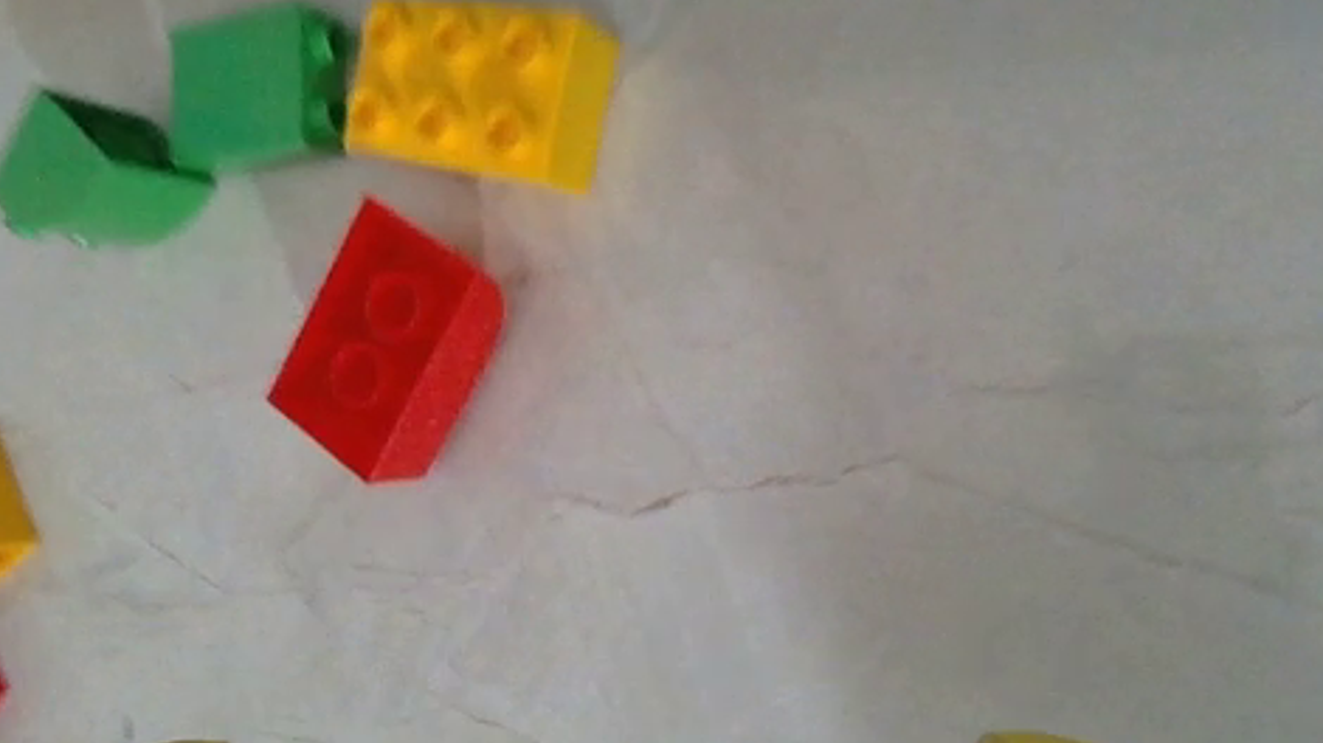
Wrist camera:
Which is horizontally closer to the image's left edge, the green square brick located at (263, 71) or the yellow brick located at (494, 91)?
The green square brick.
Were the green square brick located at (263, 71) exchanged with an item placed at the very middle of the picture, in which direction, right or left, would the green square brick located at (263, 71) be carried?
Right.
